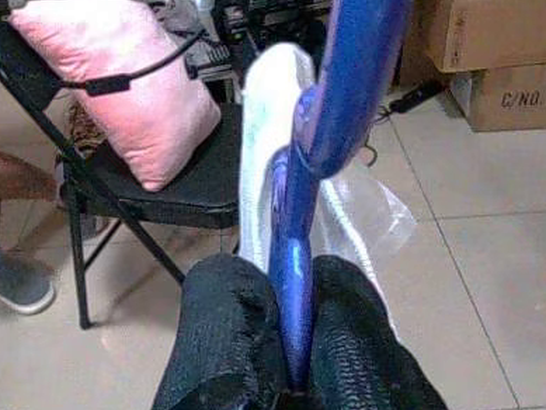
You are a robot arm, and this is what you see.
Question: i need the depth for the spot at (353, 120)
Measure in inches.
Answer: 2.5

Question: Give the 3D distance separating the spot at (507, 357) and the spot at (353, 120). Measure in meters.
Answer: 1.132

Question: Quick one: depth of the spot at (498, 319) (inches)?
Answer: 44.4

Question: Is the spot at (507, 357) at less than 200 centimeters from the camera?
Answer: Yes.

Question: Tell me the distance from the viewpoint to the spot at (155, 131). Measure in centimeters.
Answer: 93.8

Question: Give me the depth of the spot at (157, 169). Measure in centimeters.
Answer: 95.3

